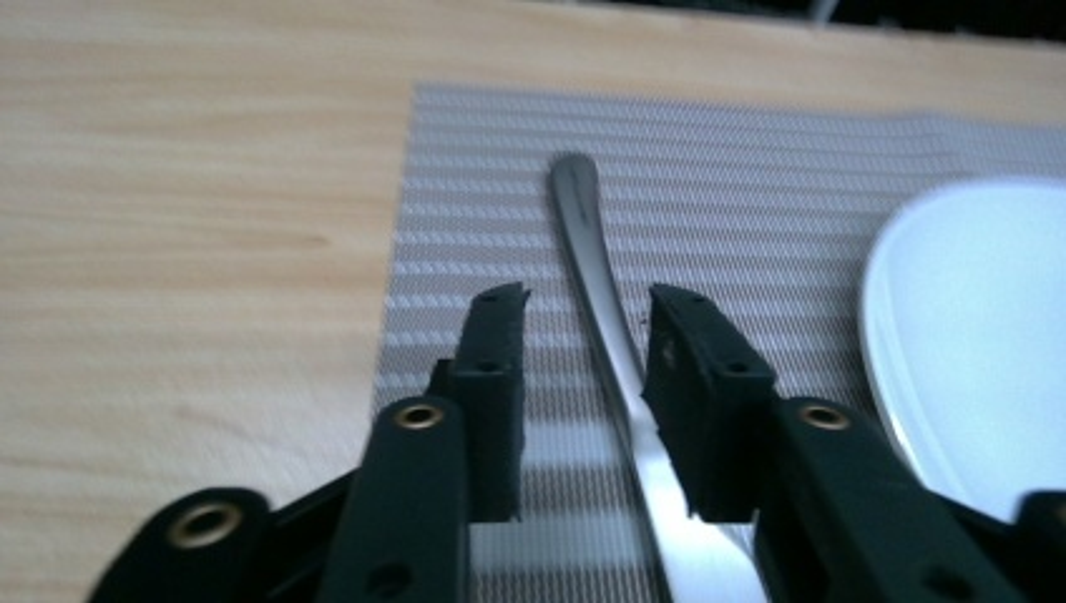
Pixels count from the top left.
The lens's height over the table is 13cm.
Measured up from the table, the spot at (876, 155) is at 0cm.
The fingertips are 3cm off the table.
